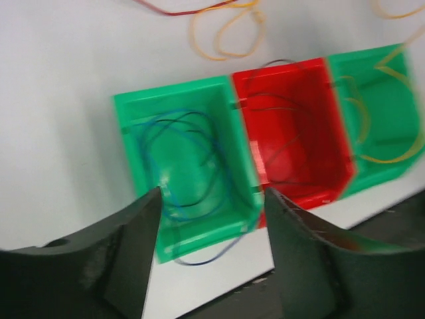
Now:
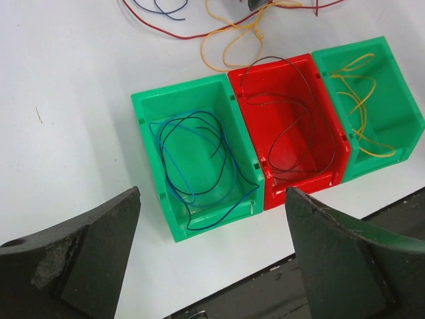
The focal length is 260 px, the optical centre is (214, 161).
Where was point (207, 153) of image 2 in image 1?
[197, 160]
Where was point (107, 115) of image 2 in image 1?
[80, 109]
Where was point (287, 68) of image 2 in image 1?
[297, 73]
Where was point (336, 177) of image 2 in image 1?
[333, 194]
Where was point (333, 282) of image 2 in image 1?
on the gripper
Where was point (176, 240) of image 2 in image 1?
[160, 261]
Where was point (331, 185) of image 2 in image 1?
[327, 202]
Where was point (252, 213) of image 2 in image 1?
[244, 232]
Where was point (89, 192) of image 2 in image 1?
[57, 201]
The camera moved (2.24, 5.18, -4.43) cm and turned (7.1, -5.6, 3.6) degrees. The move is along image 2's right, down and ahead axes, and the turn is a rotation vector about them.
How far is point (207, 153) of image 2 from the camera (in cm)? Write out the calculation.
Same point in image 1: (197, 160)
Lens distortion: small
With the camera's turn undone = (197, 160) rotated by (-7.1, 5.6, -3.6) degrees = (223, 193)
Parallax in y = 193 - 153 = 40 px
Pixels from centre = 193 - 161 = 32 px
Depth = (focal length × move down - pixels from centre × move ahead) / parallax = (260 × 5.18 - 32 × (-4.43)) / 40 = (1346.8 - (-141.76)) / 40 = 1488.56 / 40 = 37.2 cm
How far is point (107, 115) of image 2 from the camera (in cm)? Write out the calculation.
Same point in image 1: (80, 109)
Lens distortion: small
With the camera's turn undone = (80, 109) rotated by (-7.1, 5.6, -3.6) degrees = (111, 151)
Parallax in y = 151 - 115 = 36 px
Pixels from centre = 151 - 161 = -10 px
Depth = (focal length × move down - pixels from centre × move ahead) / parallax = (260 × 5.18 - (-10) × (-4.43)) / 36 = (1346.8 - 44.3) / 36 = 1302.5 / 36 = 36.2 cm
